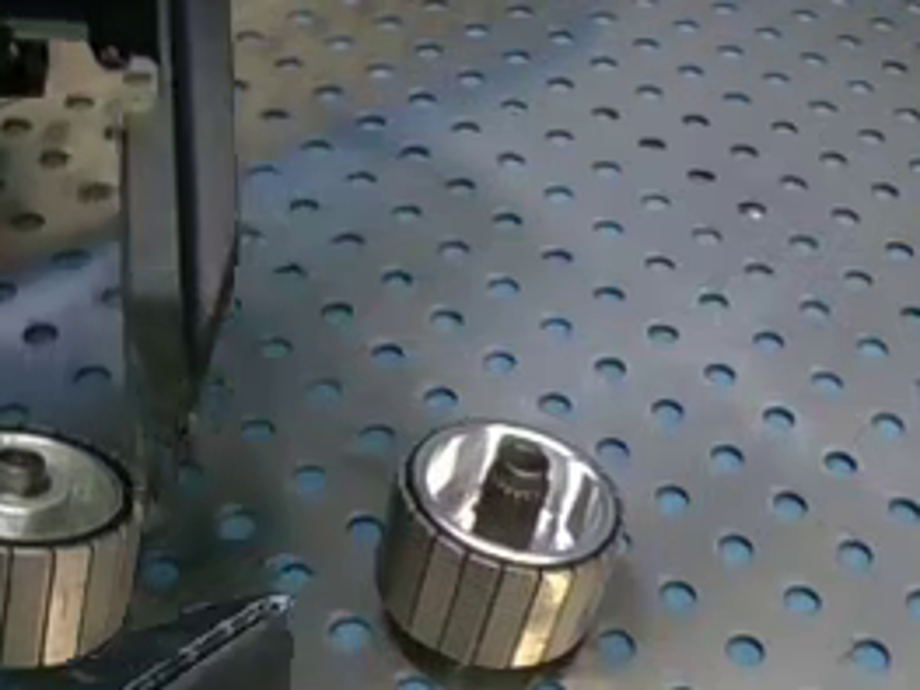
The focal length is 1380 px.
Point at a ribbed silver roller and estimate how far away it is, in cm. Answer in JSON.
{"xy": [505, 516], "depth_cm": 20.6}
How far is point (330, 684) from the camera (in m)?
0.211
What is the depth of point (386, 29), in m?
0.333
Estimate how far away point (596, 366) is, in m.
0.265
